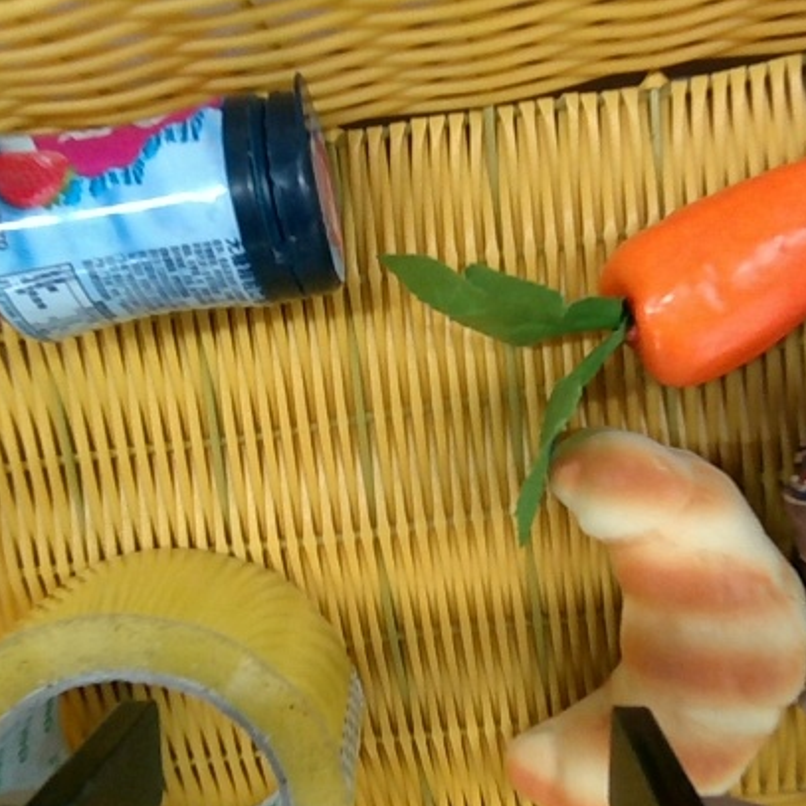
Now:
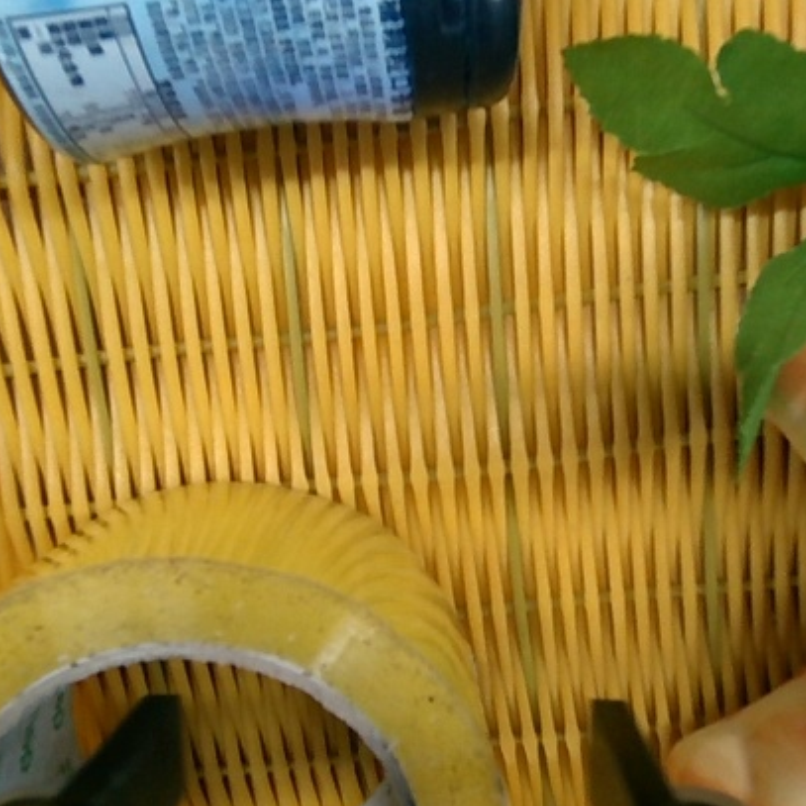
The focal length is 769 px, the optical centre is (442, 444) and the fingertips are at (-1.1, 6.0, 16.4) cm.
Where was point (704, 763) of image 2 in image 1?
[525, 755]
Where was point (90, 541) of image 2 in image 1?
[70, 593]
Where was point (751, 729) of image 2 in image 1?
[562, 728]
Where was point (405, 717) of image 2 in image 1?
[274, 720]
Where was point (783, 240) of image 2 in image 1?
[570, 363]
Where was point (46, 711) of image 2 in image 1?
[38, 718]
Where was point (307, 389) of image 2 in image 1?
[226, 478]
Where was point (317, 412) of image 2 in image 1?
[233, 495]
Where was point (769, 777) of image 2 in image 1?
[566, 764]
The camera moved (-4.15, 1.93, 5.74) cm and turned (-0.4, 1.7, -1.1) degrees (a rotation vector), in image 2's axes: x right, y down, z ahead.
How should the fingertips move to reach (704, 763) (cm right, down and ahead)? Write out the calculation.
Match in image 1: (525, 755)
Lens distortion: small
With the camera's turn undone = (525, 755) rotated by (0.4, -1.7, 1.1) degrees = (496, 749)
Disparity in x = 496 - 704 = -208 px
Pixels from centre = 496 - 442 = 54 px
Depth = (focal length * move right - pixels from centre * move ahead) / disparity = (769 * (-4.15) - 54 * 5.74) / (-208) = (-3191.35 - 309.96) / (-208) = -3501.31 / (-208) = 16.8 cm
Right of the camera = (x - centre x) * depth / focal length = (704 - 442) * 16.8 / 769 = 5.7 cm
Down from the camera = (y - centre y) * depth / focal length = (763 - 444) * 16.8 / 769 = 7.0 cm
Offset = (right, down, depth) - fingertips = (5.7, 7.0, 16.8) - (-1.1, 6.0, 16.4) = (6.8, 1.0, 0.4) cm
Between the fingers? no
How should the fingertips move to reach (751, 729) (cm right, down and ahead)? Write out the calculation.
Match in image 1: (562, 728)
Lens distortion: small
With the camera's turn undone = (562, 728) rotated by (0.4, -1.7, 1.1) degrees = (533, 723)
Disparity in x = 533 - 751 = -218 px
Pixels from centre = 533 - 442 = 91 px
Depth = (focal length * move right - pixels from centre * move ahead) / disparity = (769 * (-4.15) - 91 * 5.74) / (-218) = (-3191.35 - 522.34) / (-218) = -3713.69 / (-218) = 17.0 cm
Right of the camera = (x - centre x) * depth / focal length = (751 - 442) * 17.0 / 769 = 6.8 cm
Down from the camera = (y - centre y) * depth / focal length = (729 - 444) * 17.0 / 769 = 6.3 cm
Offset = (right, down, depth) - fingertips = (6.8, 6.3, 17.0) - (-1.1, 6.0, 16.4) = (7.9, 0.3, 0.6) cm
Between the fingers? no
